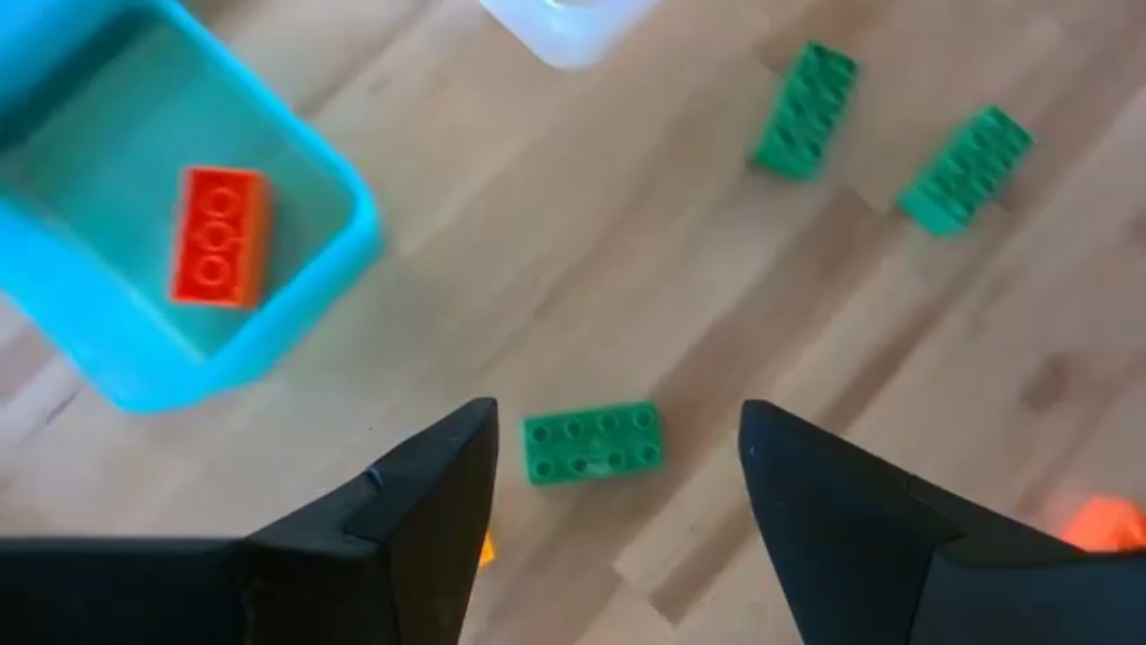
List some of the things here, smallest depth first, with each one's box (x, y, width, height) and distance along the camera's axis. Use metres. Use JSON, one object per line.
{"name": "green toy brick", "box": [523, 401, 141, 85], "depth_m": 0.268}
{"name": "orange plastic object", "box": [172, 167, 98, 141], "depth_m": 0.274}
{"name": "green toy brick", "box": [899, 106, 134, 130], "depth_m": 0.287}
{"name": "green toy brick", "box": [752, 43, 108, 136], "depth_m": 0.289}
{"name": "blue plastic bin", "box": [0, 0, 381, 412], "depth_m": 0.291}
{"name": "orange plastic object", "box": [1062, 496, 84, 56], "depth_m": 0.292}

